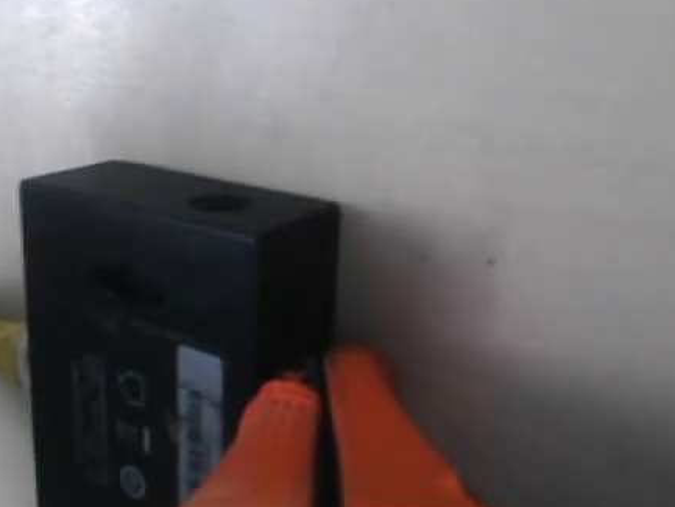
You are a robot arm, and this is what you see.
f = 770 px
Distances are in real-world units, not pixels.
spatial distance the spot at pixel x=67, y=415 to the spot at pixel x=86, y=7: 7.4 centimetres
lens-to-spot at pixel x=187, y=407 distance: 11.3 centimetres
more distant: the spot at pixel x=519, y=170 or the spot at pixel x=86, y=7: the spot at pixel x=86, y=7
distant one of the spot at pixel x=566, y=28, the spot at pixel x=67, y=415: the spot at pixel x=67, y=415
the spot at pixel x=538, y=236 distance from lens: 10.9 centimetres
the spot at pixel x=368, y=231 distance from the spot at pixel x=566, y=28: 4.2 centimetres
